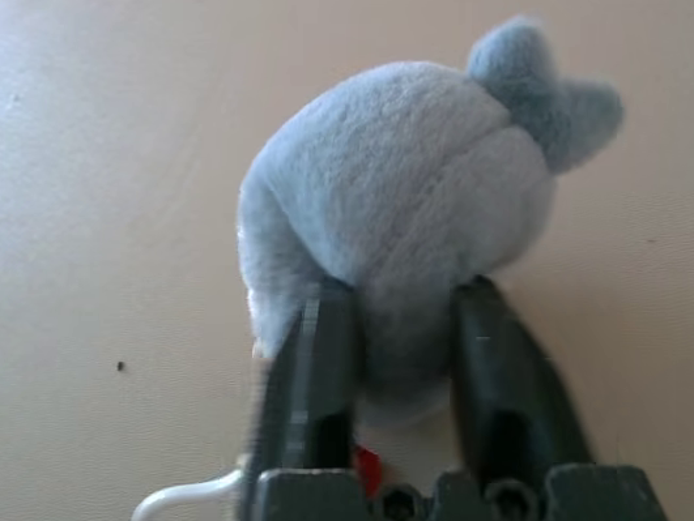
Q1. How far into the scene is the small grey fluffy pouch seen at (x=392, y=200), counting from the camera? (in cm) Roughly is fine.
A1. 10

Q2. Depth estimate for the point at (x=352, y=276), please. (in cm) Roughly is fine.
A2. 10

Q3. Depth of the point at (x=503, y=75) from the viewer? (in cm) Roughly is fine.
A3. 10

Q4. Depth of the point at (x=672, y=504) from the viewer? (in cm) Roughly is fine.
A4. 11

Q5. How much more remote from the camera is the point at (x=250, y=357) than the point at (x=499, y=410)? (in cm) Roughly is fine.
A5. 9

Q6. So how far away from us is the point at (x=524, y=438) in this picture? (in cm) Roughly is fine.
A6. 7

